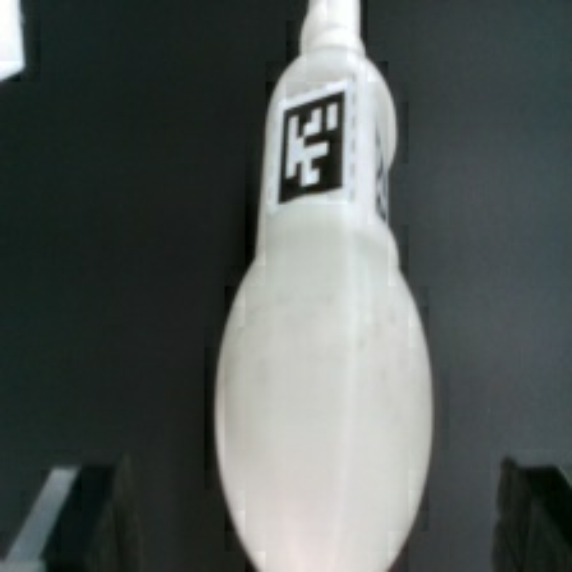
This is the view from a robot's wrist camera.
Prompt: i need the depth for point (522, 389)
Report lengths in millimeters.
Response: 147 mm.

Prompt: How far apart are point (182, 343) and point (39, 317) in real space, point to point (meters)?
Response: Approximately 0.056 m.

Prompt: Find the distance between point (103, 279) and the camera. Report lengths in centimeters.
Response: Roughly 15.8 cm from the viewpoint.

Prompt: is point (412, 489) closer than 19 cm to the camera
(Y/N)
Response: Y

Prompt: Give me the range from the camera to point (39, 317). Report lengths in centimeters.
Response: Looks like 15.6 cm.

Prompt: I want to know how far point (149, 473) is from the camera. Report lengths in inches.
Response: It's 5.7 in away.

